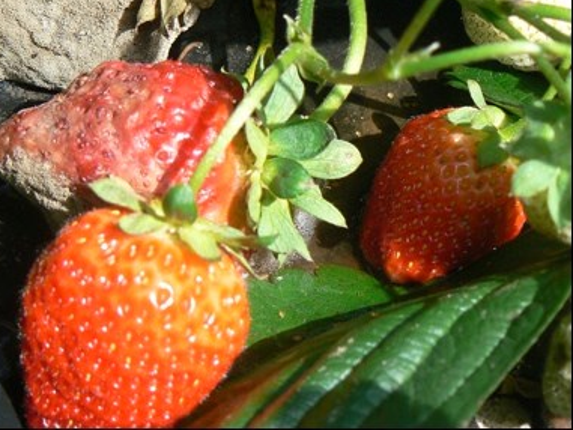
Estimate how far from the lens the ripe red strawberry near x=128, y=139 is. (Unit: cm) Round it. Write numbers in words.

twenty-five centimetres

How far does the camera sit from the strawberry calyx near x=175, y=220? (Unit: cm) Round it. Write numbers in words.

twenty-three centimetres

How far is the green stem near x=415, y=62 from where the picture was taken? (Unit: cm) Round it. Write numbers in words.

twenty-two centimetres

